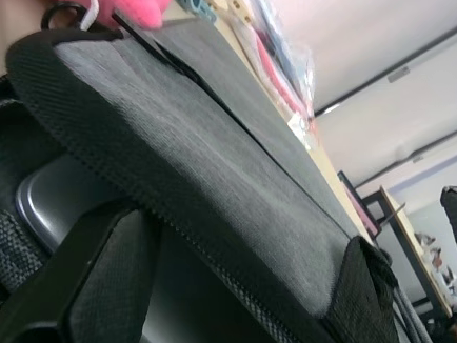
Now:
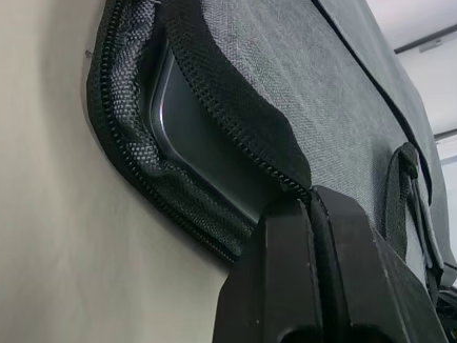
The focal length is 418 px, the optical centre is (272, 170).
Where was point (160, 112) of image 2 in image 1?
moved
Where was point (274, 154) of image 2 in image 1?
moved
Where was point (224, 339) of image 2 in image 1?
on the gripper
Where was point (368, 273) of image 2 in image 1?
on the gripper
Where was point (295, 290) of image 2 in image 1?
on the gripper
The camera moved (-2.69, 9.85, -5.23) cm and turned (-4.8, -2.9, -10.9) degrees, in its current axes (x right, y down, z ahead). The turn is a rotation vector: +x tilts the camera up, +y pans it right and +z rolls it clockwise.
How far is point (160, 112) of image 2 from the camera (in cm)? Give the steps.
Match in image 1: it moved, so can't triangulate
Estimated depth ≈ 10.2 cm
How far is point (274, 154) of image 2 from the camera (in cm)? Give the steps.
Match in image 1: it moved, so can't triangulate
Estimated depth ≈ 9.1 cm
